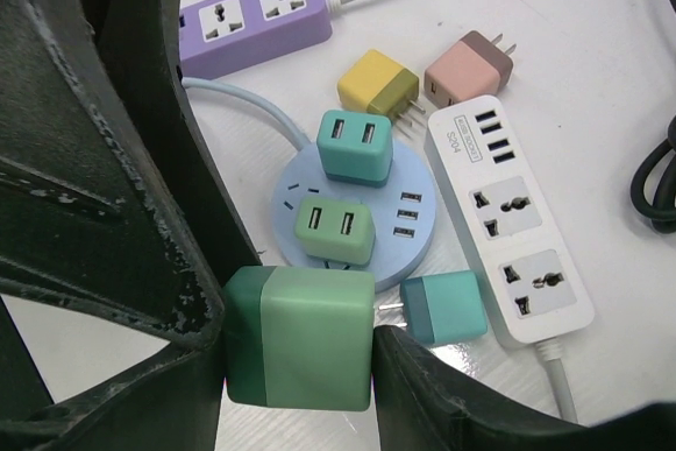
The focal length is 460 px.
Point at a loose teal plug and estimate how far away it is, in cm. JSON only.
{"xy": [443, 308], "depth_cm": 27.0}
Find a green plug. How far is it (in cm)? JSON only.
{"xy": [298, 337], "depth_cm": 12.9}
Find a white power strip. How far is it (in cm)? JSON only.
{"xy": [507, 220], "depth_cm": 27.1}
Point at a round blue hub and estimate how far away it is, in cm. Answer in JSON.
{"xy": [420, 162], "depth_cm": 29.1}
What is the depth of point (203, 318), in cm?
10.5
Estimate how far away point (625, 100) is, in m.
0.305
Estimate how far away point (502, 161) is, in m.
0.280
